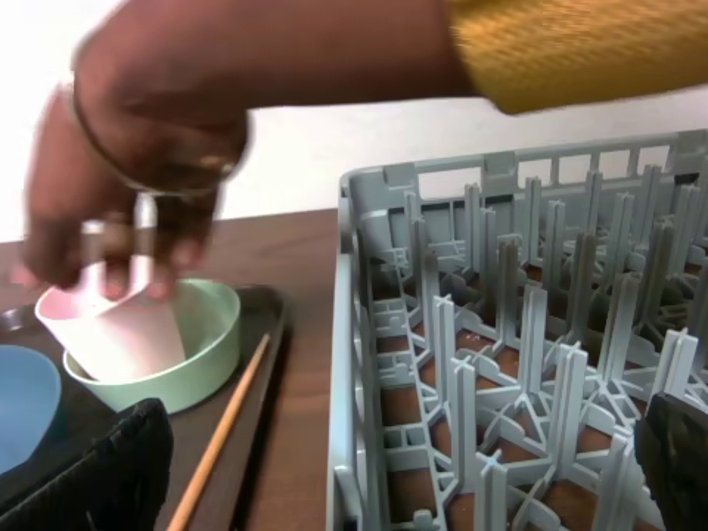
1. quick check: the wooden stick at [196, 486] left or right of the tool tip
Pretty sure it's left.
2. lateral delta fingertips to the pink cup at [121, 338]
Just about 18.4 centimetres left.
3. In the camera's picture, would you move the gripper up or down to point at the wooden stick at [196, 486]?
Should be down.
4. Measured only along the gripper's pointing direction, how far away from the fingertips is the pink cup at [121, 338]?
It's 19.4 centimetres.
